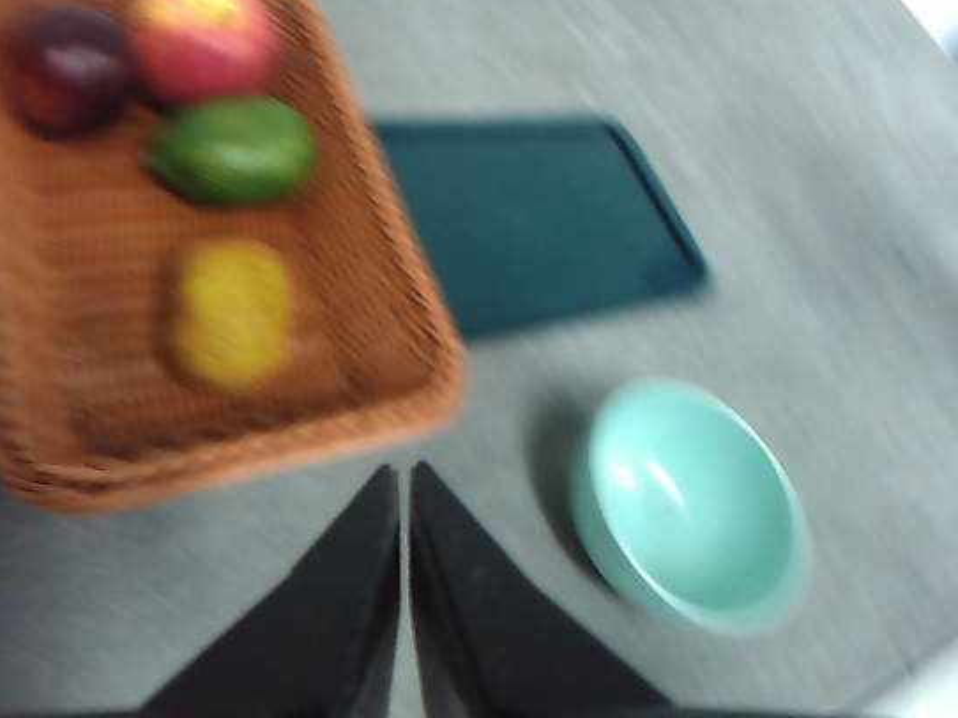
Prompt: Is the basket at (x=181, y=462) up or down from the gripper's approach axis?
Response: down

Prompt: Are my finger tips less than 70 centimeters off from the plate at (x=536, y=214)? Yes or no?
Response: yes

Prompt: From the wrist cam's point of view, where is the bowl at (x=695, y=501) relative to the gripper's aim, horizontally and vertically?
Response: right: 16.0 centimeters, then down: 19.4 centimeters

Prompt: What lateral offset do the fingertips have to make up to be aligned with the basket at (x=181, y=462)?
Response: left: 8.3 centimeters

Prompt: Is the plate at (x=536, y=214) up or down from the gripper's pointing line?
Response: down

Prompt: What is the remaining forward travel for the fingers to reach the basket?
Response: 15.0 centimeters

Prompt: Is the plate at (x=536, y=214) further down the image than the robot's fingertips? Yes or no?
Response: no

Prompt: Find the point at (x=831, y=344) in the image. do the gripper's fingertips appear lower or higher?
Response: lower

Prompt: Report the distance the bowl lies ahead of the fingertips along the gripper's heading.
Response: 27.5 centimeters

